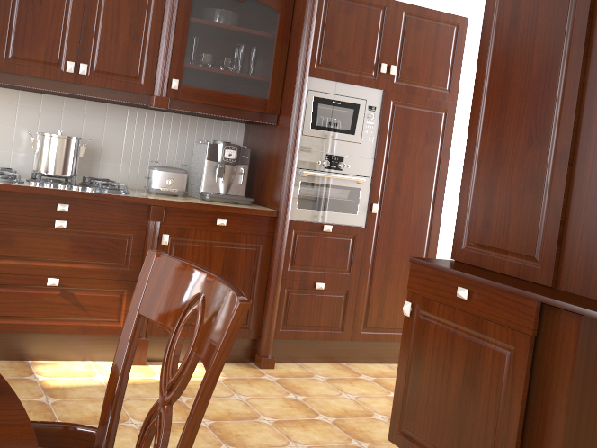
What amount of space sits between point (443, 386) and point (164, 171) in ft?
6.53

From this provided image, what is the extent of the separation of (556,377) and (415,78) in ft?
7.99

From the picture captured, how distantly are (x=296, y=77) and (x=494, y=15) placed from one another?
141cm

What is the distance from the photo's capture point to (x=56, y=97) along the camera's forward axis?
412 centimetres

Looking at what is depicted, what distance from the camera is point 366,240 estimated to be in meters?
4.43

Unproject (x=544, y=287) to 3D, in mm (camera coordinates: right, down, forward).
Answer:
(764, 195, 2526)

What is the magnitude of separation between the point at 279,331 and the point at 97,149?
1.38m

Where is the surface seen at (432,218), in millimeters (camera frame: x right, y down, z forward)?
(772, -36, 4620)

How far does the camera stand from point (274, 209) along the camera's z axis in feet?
13.7

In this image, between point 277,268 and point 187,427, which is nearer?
point 187,427

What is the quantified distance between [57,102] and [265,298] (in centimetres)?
151

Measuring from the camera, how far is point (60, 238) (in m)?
3.67

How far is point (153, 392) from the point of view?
3508mm

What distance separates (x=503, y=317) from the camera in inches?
97.0

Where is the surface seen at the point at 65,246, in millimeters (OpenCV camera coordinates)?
(-1086, 103, 3680)

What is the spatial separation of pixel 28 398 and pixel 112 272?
0.79m

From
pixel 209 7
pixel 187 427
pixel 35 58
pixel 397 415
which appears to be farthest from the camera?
pixel 209 7

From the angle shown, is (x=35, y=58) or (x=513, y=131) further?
(x=35, y=58)

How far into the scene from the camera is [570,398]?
7.55 ft

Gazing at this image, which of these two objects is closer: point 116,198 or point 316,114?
point 116,198

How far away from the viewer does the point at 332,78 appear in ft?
13.8

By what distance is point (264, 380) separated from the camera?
3.95 meters

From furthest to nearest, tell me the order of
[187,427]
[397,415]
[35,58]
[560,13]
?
1. [35,58]
2. [397,415]
3. [560,13]
4. [187,427]
